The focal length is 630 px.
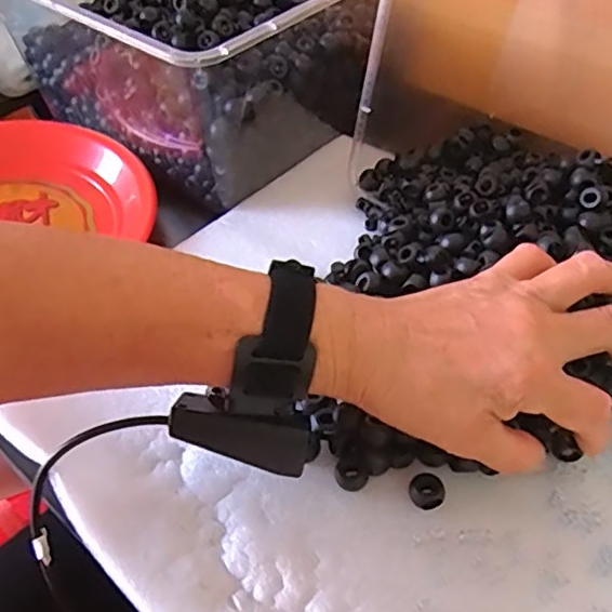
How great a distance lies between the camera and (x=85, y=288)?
26.0 centimetres

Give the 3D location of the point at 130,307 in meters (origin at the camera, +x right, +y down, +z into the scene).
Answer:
(-0.074, 0.001, 0.263)

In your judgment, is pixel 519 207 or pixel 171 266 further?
pixel 519 207

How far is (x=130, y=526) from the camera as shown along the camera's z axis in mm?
317

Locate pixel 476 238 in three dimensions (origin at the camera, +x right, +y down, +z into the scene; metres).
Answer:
(0.115, -0.046, 0.423)

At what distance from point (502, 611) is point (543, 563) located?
0.03 meters

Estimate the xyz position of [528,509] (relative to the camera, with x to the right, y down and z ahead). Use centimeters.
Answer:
(11.3, 10.4, 31.8)

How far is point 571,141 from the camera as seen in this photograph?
519 millimetres

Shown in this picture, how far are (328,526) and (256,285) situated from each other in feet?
0.43

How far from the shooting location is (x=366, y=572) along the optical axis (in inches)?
11.94

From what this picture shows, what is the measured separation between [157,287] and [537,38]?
402mm

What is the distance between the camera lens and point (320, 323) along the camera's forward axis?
0.920ft

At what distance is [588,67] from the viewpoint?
48.7 cm

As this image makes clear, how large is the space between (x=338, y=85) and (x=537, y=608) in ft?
1.35

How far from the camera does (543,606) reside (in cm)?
28.8

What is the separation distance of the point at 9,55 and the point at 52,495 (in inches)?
19.44

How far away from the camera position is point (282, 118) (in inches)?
19.44

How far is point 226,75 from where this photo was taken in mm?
470

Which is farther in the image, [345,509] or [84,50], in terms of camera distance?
[84,50]

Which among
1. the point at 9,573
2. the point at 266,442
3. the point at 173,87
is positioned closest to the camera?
the point at 266,442

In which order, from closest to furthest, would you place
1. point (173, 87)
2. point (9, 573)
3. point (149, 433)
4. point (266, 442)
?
point (266, 442) → point (149, 433) → point (173, 87) → point (9, 573)

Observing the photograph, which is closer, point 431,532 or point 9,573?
point 431,532

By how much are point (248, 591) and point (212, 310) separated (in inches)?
5.57
